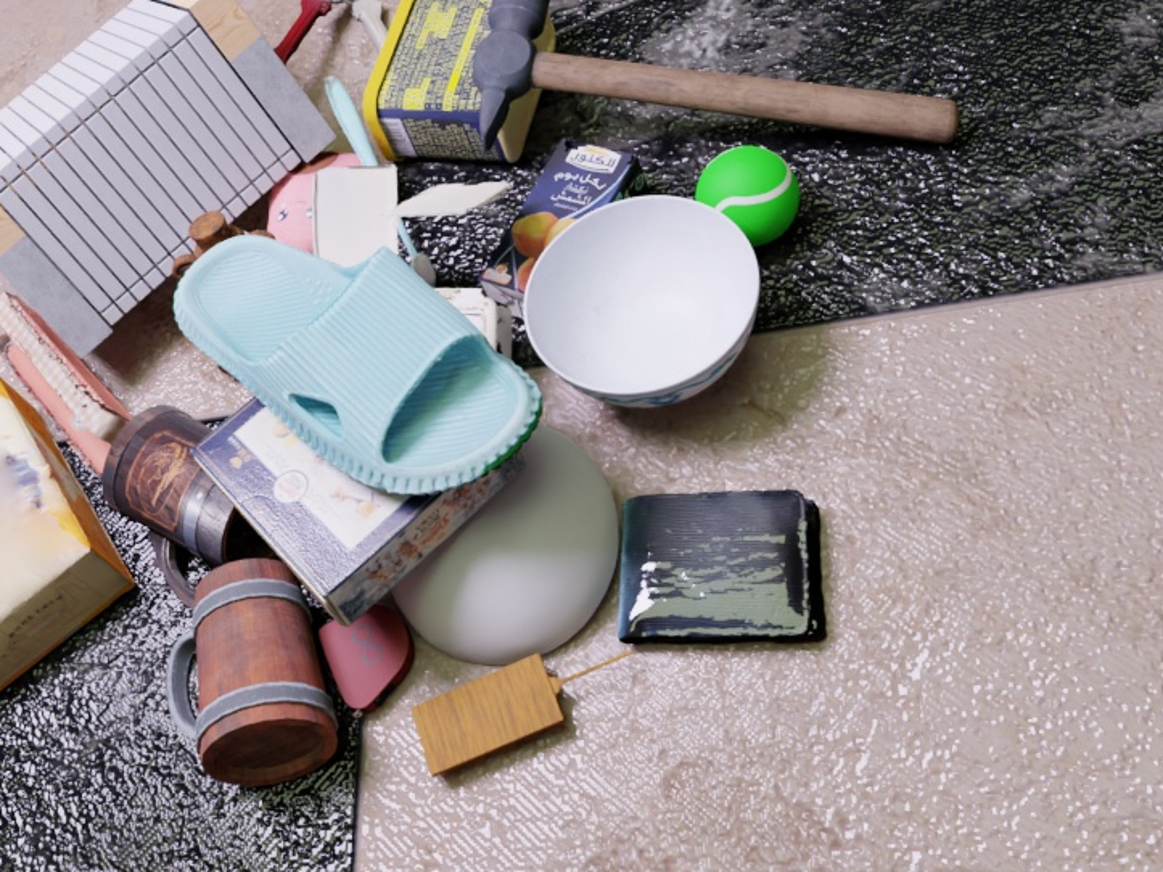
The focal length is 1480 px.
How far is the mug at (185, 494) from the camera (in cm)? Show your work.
Edges: (134, 416), (222, 564)
True size parallel to the image plane: about 11.3 cm
Size in pixels = sqrt((222 - 134)^2 + (564 - 416)^2) = 172 px
Distance = focal length * true size / size in pixels = 1480 * 11.3 / 172 = 97.2 cm
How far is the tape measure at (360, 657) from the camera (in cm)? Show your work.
Edges: (335, 621), (368, 710)
True size parallel to the image plane: about 5.8 cm
Size in pixels = sqrt((368 - 335)^2 + (710 - 621)^2) = 95 px
Distance = focal length * true size / size in pixels = 1480 * 5.8 / 95 = 90.4 cm
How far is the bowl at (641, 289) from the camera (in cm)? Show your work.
Edges: (522, 298), (760, 298)
True size parallel to the image plane: about 14.9 cm
Size in pixels = 760 - 522 = 238 px
Distance = focal length * true size / size in pixels = 1480 * 14.9 / 238 = 92.7 cm
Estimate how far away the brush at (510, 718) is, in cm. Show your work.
Edges: (421, 742), (636, 651)
True size parallel to the image plane: about 13.3 cm
Size in pixels = sqrt((636 - 421)^2 + (742 - 651)^2) = 233 px
Distance = focal length * true size / size in pixels = 1480 * 13.3 / 233 = 84.5 cm
